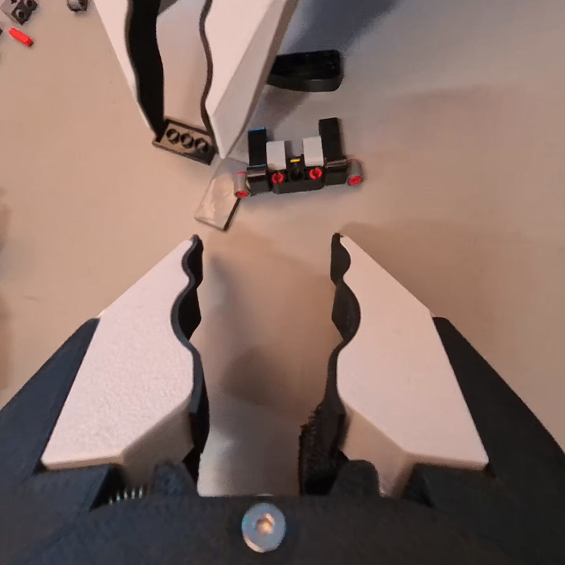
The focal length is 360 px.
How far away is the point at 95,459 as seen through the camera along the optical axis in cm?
6.0

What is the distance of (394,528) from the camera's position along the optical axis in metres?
0.050

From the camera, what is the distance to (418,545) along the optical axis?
4.9cm

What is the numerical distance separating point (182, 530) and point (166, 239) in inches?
5.30

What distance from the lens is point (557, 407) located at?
13.4cm

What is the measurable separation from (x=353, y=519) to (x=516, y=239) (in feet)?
0.439

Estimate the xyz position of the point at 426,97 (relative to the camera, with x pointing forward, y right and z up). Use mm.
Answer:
(160, 63, 82)

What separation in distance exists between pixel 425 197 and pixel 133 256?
0.132m

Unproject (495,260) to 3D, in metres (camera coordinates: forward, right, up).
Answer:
(0.145, 0.083, 0.009)

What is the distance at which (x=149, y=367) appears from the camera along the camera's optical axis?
77 millimetres

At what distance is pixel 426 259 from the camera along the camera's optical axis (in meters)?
0.149

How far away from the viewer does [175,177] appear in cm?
17.0

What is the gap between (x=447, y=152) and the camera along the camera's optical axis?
0.507ft

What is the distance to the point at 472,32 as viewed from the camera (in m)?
0.162

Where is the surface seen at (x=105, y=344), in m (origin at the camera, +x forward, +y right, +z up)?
(0.082, -0.041, -0.014)
